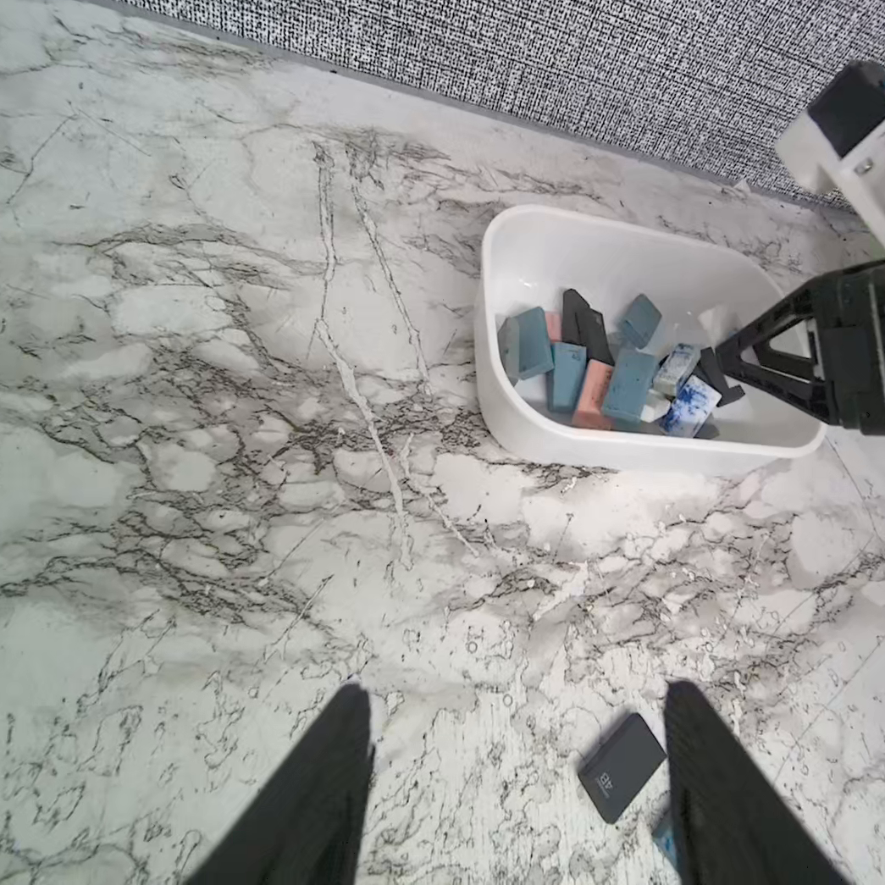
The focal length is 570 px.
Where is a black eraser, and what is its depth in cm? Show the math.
Location: (628, 755)
Edge pixels: (592, 800), (652, 731)
Size in pixels = √((652 − 592)² + (800 − 731)²) = 91 px
Actual size ≈ 4.5 cm
Distance from the camera = focal length × actual size / size in pixels = 570 × 4.5 / 91 = 28.2 cm
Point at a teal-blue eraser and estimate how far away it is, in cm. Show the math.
Location: (532, 322)
Edge pixels: (532, 308), (536, 375)
Size in pixels = √((536 − 532)² + (375 − 308)²) = 67 px
Actual size ≈ 4.4 cm
Distance from the camera = focal length × actual size / size in pixels = 570 × 4.4 / 67 = 37.4 cm
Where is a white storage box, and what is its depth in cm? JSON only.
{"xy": [550, 251], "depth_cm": 40.6}
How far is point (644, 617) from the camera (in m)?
0.34
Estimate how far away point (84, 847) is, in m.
0.22
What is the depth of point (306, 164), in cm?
40.9
